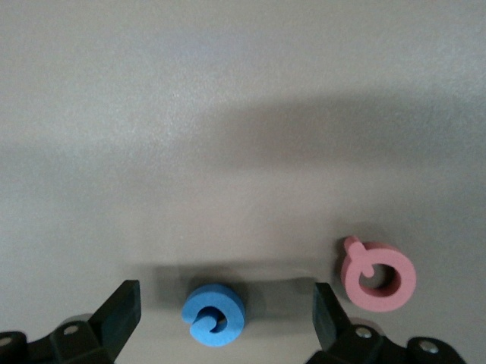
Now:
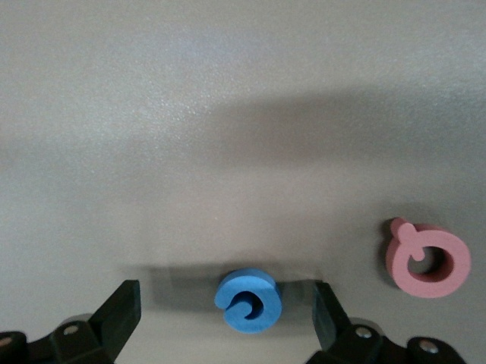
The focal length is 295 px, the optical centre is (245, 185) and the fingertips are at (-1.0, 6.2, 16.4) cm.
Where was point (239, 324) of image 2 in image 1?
[205, 337]
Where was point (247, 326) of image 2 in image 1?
[213, 339]
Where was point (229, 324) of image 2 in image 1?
[196, 337]
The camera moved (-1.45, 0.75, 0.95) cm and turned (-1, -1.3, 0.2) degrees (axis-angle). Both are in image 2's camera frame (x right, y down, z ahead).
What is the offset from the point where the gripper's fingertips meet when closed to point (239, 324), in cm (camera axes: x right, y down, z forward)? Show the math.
Match in image 1: (205, 337)
Lens distortion: small
With the camera's turn undone = (205, 337) rotated by (1, 1.3, -0.2) degrees = (213, 330)
Shift in x = 213 - 239 = -26 px
Pixels from centre = 213 - 245 = -32 px
Depth = (focal length * move right - pixels from centre * move ahead) / shift = (295 * (-1.45) - (-32) * 0.95) / (-26) = (-427.75 - (-30.4)) / (-26) = -397.35 / (-26) = 15.3 cm
Right of the camera = (x - centre x) * depth / focal length = (239 - 245) * 15.3 / 295 = -0.3 cm
Down from the camera = (y - centre y) * depth / focal length = (324 - 185) * 15.3 / 295 = 7.2 cm
From the fingertips = (right, down, depth) - fingertips = (-0.3, 7.2, 15.3) - (-1.0, 6.2, 16.4) = (0.7, 1.0, -1.1) cm
Between the fingers? yes
